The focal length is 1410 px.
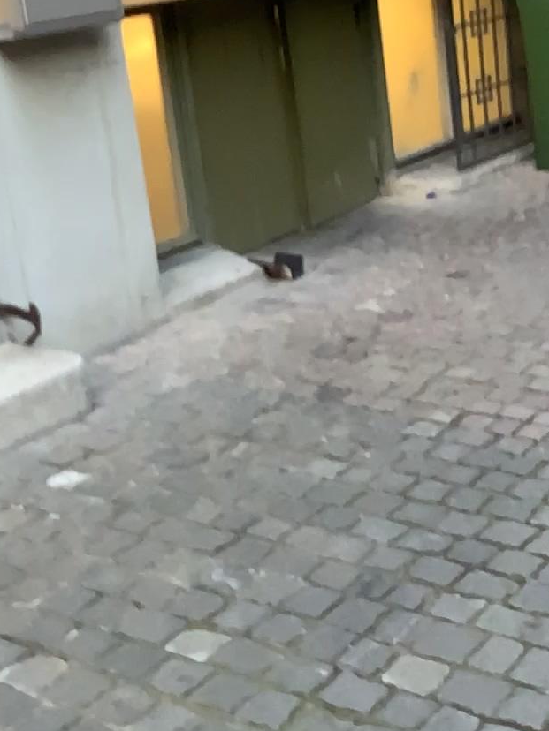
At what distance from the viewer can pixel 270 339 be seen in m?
4.48

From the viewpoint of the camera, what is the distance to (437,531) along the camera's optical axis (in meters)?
3.13

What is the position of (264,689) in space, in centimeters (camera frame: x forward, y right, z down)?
(259, -2, 58)

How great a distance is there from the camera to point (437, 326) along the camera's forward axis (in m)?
4.49

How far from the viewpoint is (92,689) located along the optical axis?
2.64m

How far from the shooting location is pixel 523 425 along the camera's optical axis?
144 inches

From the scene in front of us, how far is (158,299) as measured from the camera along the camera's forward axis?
4930 mm

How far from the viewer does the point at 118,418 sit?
12.9ft

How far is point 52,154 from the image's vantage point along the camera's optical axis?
4.27m

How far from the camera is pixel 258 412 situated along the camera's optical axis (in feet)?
12.8
